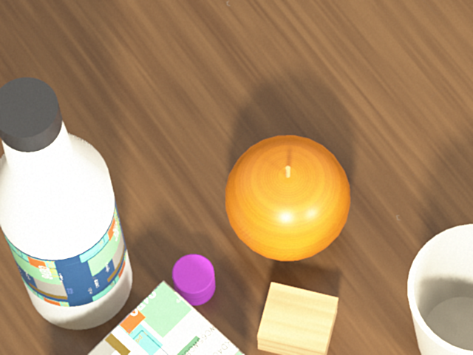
Seen from the camera, the bottle at pixel (59, 211) lies at a depth of 0.83 m.
The distance from the bottle at pixel (59, 211) to the block at pixel (296, 322) is 0.18 m.
The camera depth at the block at pixel (296, 322) is 0.94 m.
